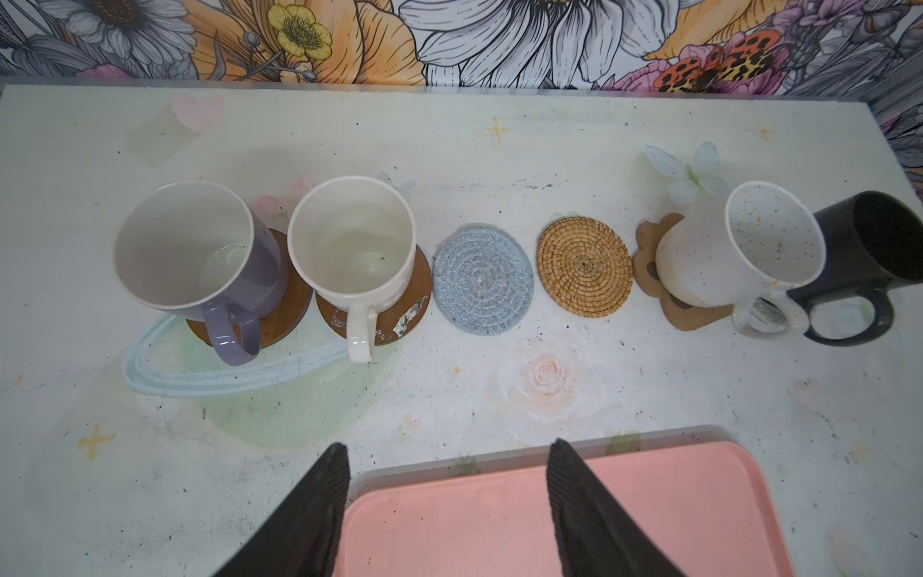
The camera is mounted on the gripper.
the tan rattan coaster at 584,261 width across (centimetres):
11
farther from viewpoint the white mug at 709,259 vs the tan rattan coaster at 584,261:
tan rattan coaster
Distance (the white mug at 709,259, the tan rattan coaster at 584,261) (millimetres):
105
